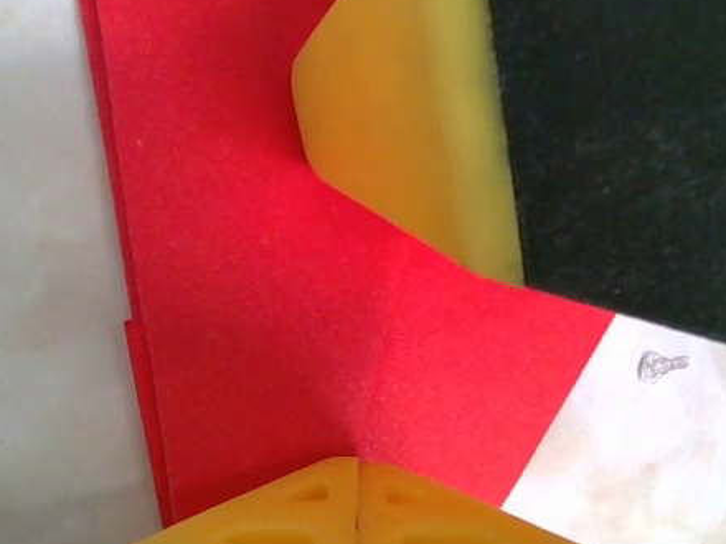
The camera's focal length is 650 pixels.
**Question:** What's the camera depth reading for the spot at pixel (114, 277)? I need it in m. A rough figure will do. Number only.
**Answer:** 0.08

**Question:** More than 0.05 metres between the camera and the spot at pixel (251, 98)? (yes/no)
**Answer:** yes

**Question:** depth from camera for the spot at pixel (147, 485)
I need it in m. A rough figure will do. Number only.
**Answer:** 0.08

**Question:** Using depth, how far is the spot at pixel (251, 98) from the spot at pixel (114, 277)? I need it in m. A rough figure will do. Number only.
**Answer:** 0.03

**Question:** How far do you reckon the spot at pixel (193, 157) is from the spot at pixel (147, 485)? I need it in m. A rough figure will do. Number only.
**Answer:** 0.04

**Question:** distance from camera to the spot at pixel (17, 361)? I need it in m. A rough figure will do. Number only.
**Answer:** 0.07

**Question:** For this image, determine the depth of the spot at pixel (688, 505). I need it in m. A rough figure will do. Number only.
**Answer:** 0.13

**Question:** Give me the range from the camera to the spot at pixel (193, 157). I need it in m. A rough figure will do. Number only.
**Answer:** 0.08

